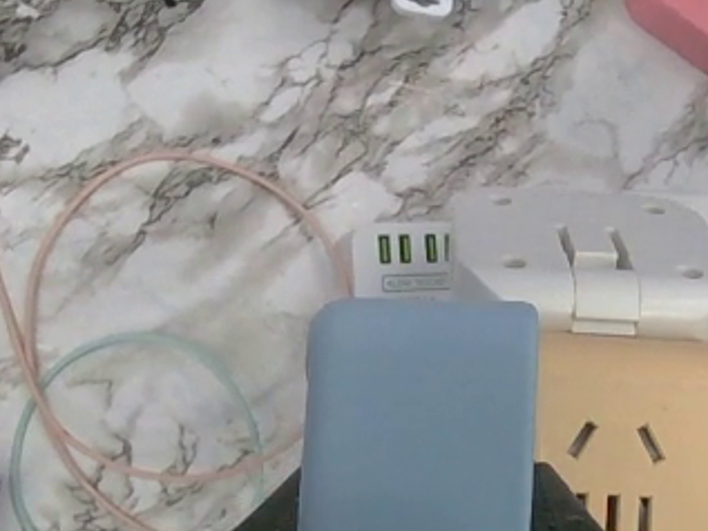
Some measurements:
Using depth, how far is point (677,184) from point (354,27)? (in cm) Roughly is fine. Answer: 19
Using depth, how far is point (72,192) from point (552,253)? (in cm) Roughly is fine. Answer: 26
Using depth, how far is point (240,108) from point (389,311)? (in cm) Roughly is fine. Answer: 32
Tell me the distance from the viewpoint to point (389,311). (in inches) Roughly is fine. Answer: 4
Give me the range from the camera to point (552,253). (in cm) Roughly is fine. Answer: 19
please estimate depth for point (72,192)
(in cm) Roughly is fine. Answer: 39
